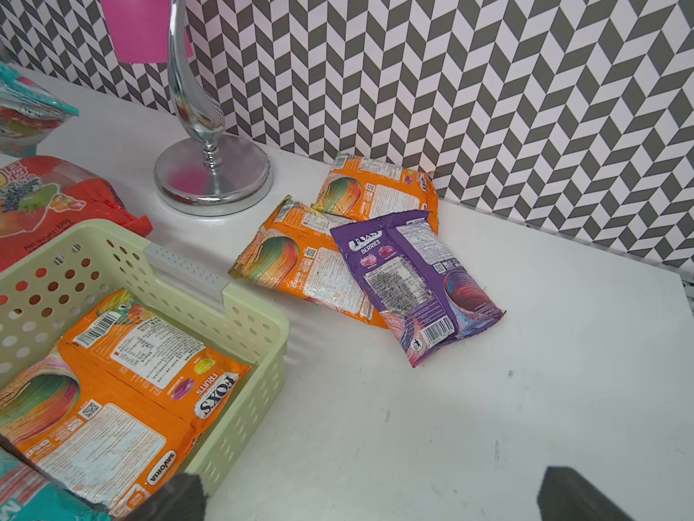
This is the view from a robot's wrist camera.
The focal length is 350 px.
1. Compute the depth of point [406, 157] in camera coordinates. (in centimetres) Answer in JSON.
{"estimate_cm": 52.1}
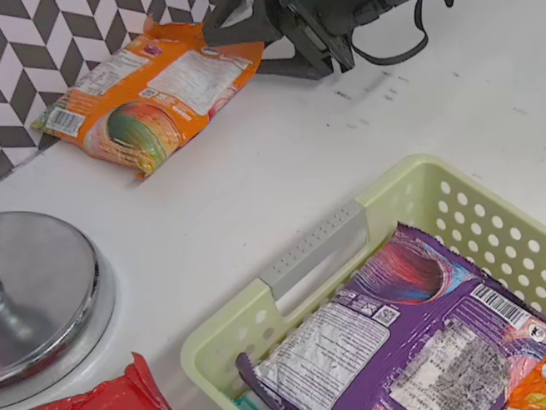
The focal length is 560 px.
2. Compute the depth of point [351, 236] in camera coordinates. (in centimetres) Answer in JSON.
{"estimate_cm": 38.0}
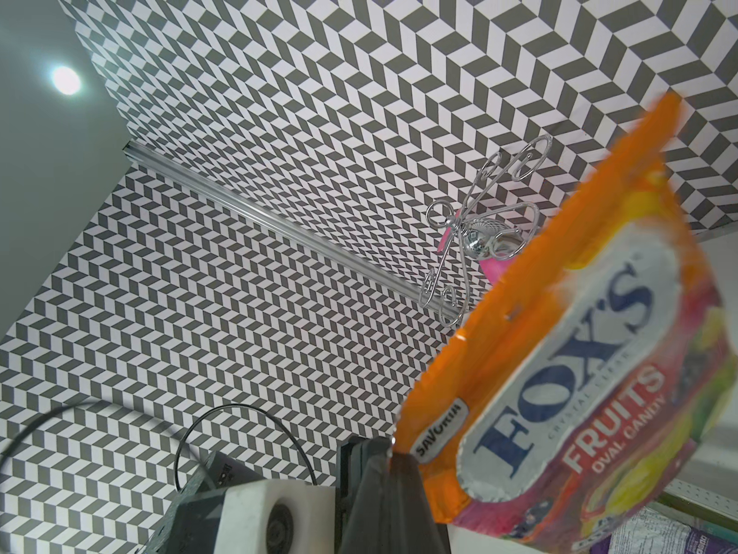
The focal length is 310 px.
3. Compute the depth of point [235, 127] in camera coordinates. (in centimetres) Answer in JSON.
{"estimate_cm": 56.1}
